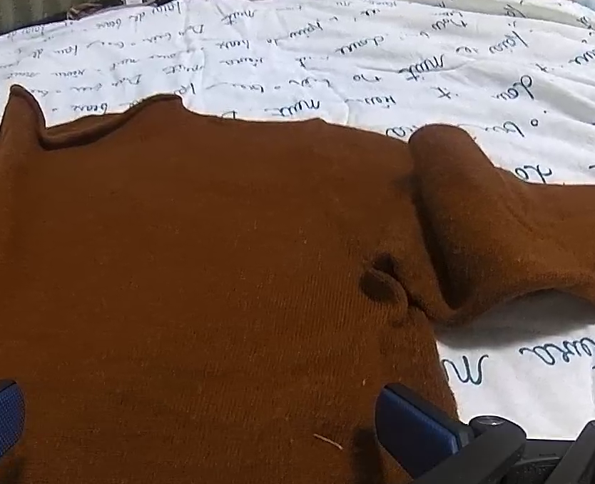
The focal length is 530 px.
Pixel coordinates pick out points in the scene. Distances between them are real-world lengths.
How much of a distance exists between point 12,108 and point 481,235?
352mm

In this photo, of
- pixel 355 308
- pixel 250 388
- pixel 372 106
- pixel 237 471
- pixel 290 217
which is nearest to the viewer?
pixel 237 471

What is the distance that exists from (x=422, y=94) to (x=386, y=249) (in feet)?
0.716

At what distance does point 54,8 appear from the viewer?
1.134m

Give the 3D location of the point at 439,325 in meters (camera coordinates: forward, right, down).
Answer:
(0.207, 0.058, 0.033)

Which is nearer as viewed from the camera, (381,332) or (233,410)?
(233,410)

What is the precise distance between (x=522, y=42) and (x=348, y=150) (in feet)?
0.920

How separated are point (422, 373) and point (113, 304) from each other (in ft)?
0.431

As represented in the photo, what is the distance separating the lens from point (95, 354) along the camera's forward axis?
19.8cm

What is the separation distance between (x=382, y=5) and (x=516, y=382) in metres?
0.558

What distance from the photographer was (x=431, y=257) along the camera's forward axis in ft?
0.738

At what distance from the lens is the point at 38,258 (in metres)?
0.245

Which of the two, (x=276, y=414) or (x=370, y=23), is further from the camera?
(x=370, y=23)

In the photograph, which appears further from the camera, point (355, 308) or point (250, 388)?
point (355, 308)

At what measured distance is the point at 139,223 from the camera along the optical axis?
268 mm

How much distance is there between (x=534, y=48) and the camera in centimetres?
45.5

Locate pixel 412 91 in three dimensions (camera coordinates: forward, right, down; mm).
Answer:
(409, 94, -120)

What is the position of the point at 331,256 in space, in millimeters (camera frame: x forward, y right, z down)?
(241, 15, 7)

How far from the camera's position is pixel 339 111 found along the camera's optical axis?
38.6 cm

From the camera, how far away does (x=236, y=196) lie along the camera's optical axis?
286 millimetres

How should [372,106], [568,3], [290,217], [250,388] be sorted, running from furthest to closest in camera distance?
1. [568,3]
2. [372,106]
3. [290,217]
4. [250,388]

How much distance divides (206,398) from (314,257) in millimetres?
87

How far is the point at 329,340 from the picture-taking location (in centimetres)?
20.0
